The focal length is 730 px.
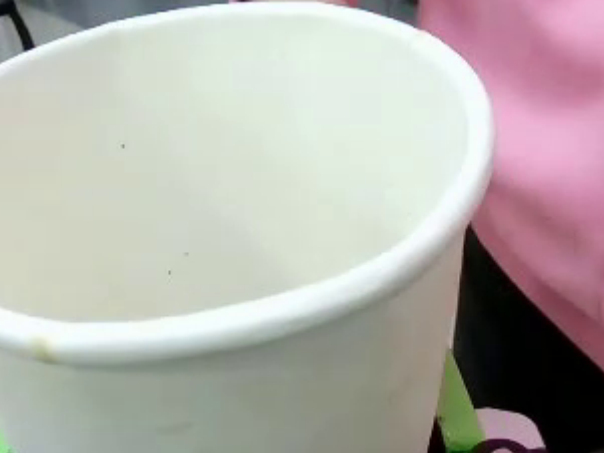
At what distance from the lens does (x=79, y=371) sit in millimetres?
70

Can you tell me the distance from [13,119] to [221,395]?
7.1 cm

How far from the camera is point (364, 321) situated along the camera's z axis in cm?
7.5

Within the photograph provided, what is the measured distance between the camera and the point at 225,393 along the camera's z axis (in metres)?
0.072

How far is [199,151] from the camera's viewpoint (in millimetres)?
138

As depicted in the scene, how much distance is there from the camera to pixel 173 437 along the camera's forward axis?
0.076m

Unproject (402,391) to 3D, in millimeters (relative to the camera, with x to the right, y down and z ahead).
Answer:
(13, 20, 88)

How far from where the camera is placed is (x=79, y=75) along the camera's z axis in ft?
0.415

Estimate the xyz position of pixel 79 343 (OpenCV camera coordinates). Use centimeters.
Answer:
(-2.1, 1.1, 6.7)

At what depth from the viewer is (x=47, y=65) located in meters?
0.122

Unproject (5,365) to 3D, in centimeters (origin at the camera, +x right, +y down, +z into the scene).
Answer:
(-3.1, 1.5, 7.3)

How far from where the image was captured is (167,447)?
77 mm

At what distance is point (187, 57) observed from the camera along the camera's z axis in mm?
131
